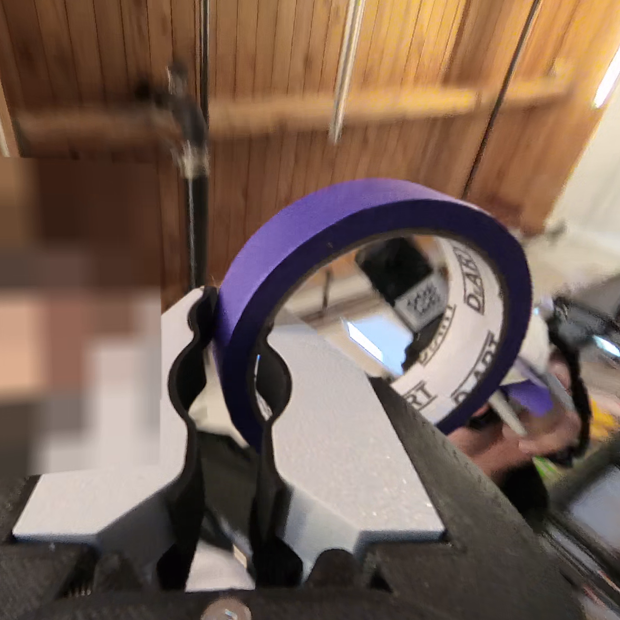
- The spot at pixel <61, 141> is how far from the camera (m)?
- 1.847 m
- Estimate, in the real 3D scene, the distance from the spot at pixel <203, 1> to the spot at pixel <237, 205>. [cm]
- 129.0 cm
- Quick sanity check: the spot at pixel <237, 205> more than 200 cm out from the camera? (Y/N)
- Y
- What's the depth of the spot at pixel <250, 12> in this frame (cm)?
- 235.7 cm
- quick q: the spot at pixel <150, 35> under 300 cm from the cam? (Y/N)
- Y
